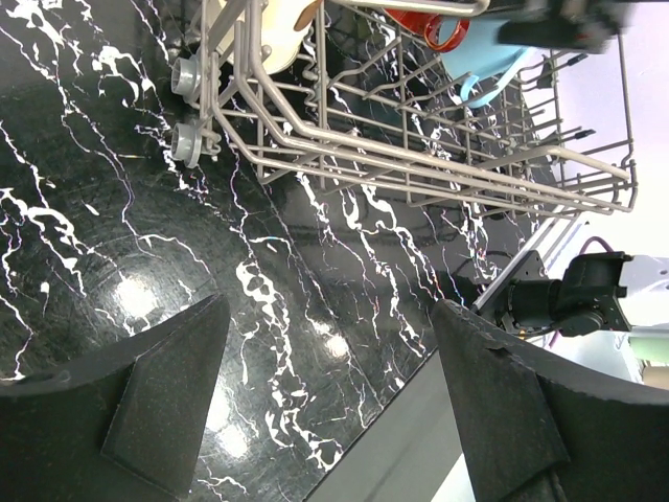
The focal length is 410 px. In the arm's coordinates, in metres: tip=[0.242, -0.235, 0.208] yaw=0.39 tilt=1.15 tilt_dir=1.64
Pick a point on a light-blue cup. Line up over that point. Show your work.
Light-blue cup: pixel (479, 54)
Spot straight below the gripper: (179, 317)
Offset right in the picture ≈ 0.273 m
Offset up in the picture ≈ 0.292 m
Picture right, in the arm's axes = (cos(yaw), sin(yaw)) = (cos(0.39), sin(0.39)) = (0.925, 0.380)
Picture up, in the arm's axes = (-sin(yaw), cos(yaw)) = (-0.380, 0.925)
Move = offset right * picture right + offset up * picture up = 0.273 * (0.925, 0.380) + 0.292 * (-0.380, 0.925) = (0.142, 0.374) m
New position = tip + move = (0.242, -0.235) + (0.142, 0.374) = (0.384, 0.139) m
Length of the move = sqrt(0.142^2 + 0.374^2) = 0.400 m
Lined up already (within 0.02 m)? 0.400 >= 0.02, so no
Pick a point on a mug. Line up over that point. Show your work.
Mug: pixel (286, 18)
Spot straight below the gripper: (179, 317)
Offset right in the picture ≈ 0.023 m
Offset up in the picture ≈ 0.194 m
Picture right, in the arm's axes = (cos(yaw), sin(yaw)) = (cos(0.39), sin(0.39)) = (0.925, 0.380)
Picture up, in the arm's axes = (-sin(yaw), cos(yaw)) = (-0.380, 0.925)
Move = offset right * picture right + offset up * picture up = 0.023 * (0.925, 0.380) + 0.194 * (-0.380, 0.925) = (-0.052, 0.188) m
New position = tip + move = (0.242, -0.235) + (-0.052, 0.188) = (0.190, -0.047) m
Length of the move = sqrt((-0.052)^2 + 0.188^2) = 0.195 m
Lined up already (within 0.02 m)? 0.195 >= 0.02, so no
